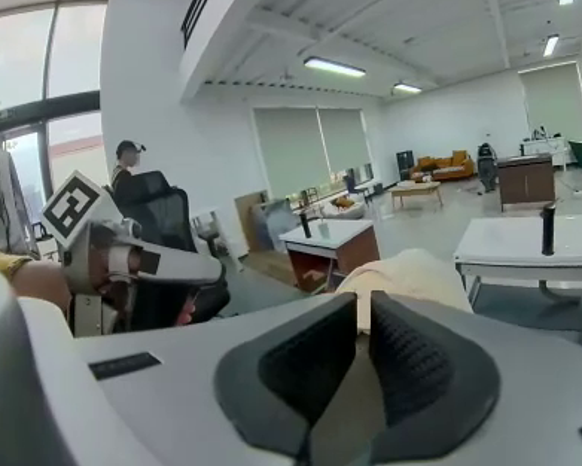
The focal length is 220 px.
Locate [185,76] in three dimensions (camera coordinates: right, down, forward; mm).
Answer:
(-1565, -1964, 2620)

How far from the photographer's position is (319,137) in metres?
4.764

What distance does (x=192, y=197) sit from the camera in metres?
3.498

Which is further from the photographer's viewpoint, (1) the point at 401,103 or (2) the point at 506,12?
(1) the point at 401,103

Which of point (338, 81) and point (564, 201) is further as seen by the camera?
point (338, 81)

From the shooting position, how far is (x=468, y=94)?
3.560 meters

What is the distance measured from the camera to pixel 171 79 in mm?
2950

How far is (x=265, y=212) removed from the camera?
3691 mm

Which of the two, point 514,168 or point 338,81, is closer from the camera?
point 514,168

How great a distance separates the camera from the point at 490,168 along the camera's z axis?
9.706 ft

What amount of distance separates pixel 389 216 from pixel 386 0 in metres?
3.354

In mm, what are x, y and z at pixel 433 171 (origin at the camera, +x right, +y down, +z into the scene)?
(3722, -1524, 4953)

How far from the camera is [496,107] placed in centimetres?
317.7

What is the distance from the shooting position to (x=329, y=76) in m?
3.632

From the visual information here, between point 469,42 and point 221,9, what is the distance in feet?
12.642

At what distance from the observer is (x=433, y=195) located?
4115 millimetres

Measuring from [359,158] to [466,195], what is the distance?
2.978m

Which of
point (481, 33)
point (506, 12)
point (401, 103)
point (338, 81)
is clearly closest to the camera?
point (506, 12)

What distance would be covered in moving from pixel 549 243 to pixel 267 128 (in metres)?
4.346

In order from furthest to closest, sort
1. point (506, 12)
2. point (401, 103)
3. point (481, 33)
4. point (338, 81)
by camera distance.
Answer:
point (401, 103) > point (338, 81) > point (481, 33) > point (506, 12)

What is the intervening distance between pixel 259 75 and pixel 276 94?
74.8 centimetres

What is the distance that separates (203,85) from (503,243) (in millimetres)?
4216

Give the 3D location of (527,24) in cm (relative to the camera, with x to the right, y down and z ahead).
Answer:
(333.7, -304.2, 115.7)
